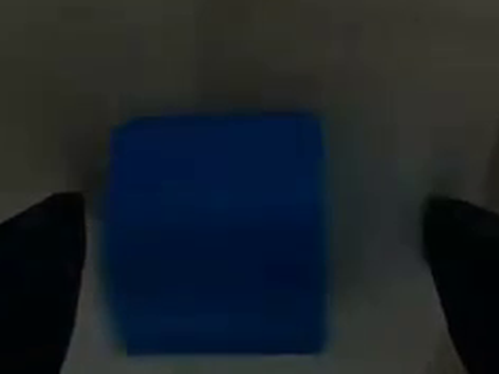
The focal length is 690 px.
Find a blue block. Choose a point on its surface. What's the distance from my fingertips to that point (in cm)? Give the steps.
Where the fingertips would meet: at (267, 221), depth ≈ 10.9 cm
Blue block: at (216, 229), depth ≈ 9.4 cm
Ahead = object depth - fingertip depth = 9.4 - 10.9 = -1.5 cm
Right of the fingertips ≈ -0.8 cm
Down from the fingertips ≈ -0.2 cm
Straight-line distance = √(ahead² + right² + down²) = √((-1.5)² + (-0.8)² + (-0.2)²) = 1.7 cm
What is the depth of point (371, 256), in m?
0.115
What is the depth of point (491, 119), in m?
0.104
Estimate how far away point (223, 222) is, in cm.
9.4
